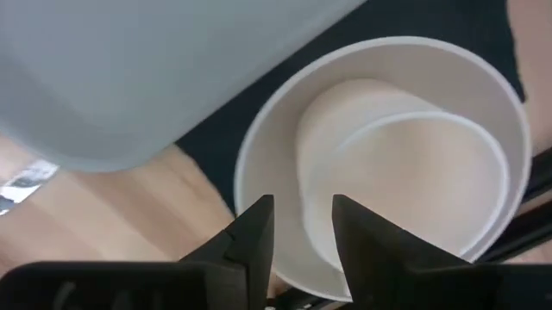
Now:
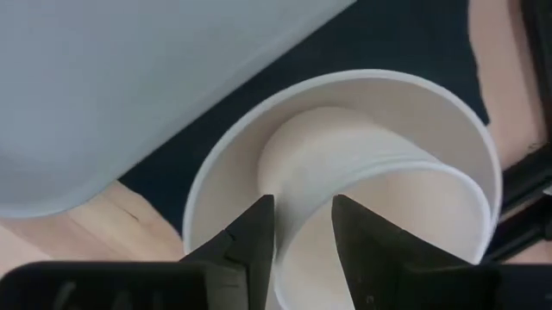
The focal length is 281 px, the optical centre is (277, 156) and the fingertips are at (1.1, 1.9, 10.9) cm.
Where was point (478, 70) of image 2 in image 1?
[515, 45]
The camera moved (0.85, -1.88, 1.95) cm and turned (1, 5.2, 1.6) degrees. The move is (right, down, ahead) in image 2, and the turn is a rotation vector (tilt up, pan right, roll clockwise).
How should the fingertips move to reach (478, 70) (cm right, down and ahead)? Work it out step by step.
Match in image 1: (515, 45)
Lens distortion: small
Without the rotation = (515, 45) rotated by (-1, -5.2, -1.6) degrees = (470, 52)
Shift in y = 52 - 70 = -18 px
Pixels from centre = 52 - 156 = -104 px
Depth = (focal length * move down - pixels from centre * move ahead) / shift = (281 * (-1.88) - (-104) * 1.95) / (-18) = (-528.28 - (-202.8)) / (-18) = -325.48 / (-18) = 18.1 cm
Right of the camera ≈ 13.1 cm
Down from the camera ≈ -5.6 cm
From the fingertips = (right, down, depth) - fingertips = (13.1, -5.6, 18.1) - (1.1, 1.9, 10.9) = (12.0, -7.5, 7.2) cm
Between the fingers? no
